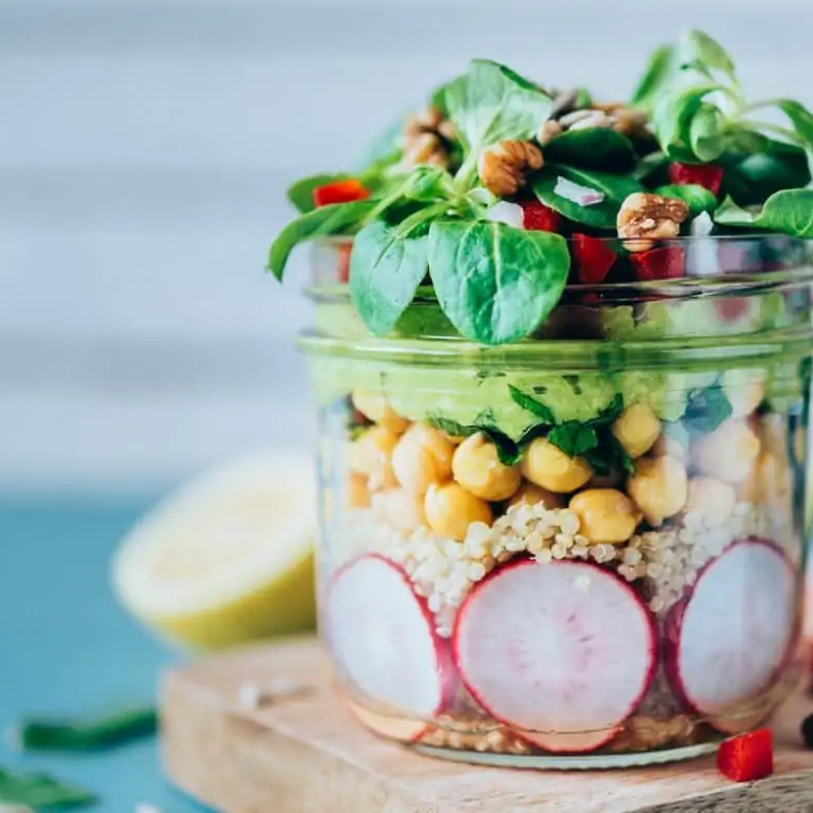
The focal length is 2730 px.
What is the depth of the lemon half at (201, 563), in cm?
61.0
